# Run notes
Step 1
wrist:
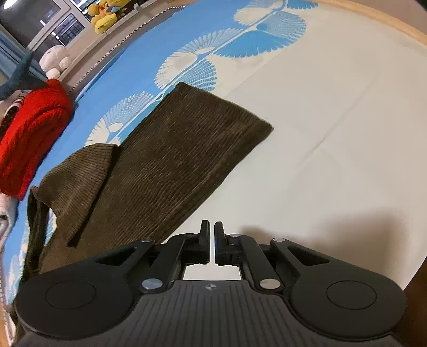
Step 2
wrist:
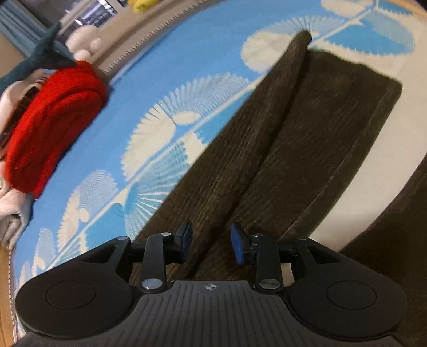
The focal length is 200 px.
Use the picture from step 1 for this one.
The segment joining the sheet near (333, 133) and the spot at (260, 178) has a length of 119 millimetres.
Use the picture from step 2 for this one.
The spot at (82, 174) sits 450 millimetres from the camera.
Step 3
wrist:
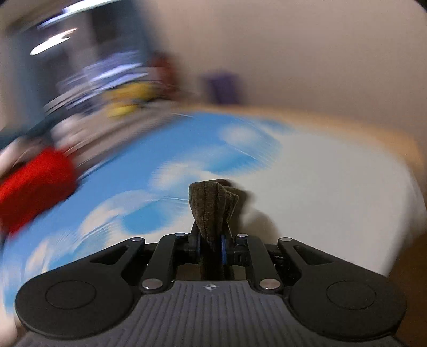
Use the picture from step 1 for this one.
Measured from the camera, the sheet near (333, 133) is 224 millimetres away.
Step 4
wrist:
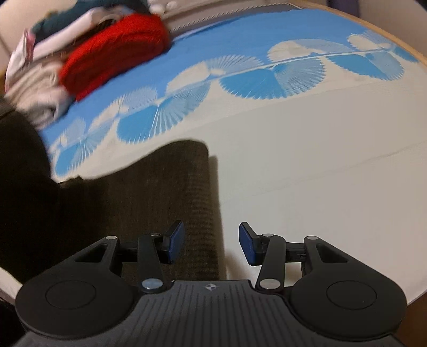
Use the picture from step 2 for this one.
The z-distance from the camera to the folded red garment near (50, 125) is 508 millimetres.
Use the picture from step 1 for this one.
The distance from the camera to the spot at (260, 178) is 247 millimetres.
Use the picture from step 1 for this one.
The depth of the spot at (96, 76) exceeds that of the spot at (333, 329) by 718 millimetres.
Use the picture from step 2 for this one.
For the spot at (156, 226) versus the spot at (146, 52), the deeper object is the spot at (146, 52).
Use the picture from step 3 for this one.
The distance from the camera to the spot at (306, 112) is 992 millimetres.
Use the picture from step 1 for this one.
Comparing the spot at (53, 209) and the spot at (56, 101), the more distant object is the spot at (56, 101).
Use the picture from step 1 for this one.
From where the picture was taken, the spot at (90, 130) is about 528 millimetres away.
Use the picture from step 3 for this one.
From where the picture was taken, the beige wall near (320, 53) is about 729 millimetres away.
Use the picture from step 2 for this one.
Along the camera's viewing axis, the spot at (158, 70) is 493 millimetres out.
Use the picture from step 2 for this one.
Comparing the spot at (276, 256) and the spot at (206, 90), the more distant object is the spot at (206, 90).
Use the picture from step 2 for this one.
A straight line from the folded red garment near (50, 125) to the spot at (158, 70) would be 433 millimetres long.
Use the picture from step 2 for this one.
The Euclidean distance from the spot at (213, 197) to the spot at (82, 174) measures 444 millimetres.
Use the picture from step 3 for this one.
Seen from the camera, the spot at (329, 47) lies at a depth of 671 millimetres.
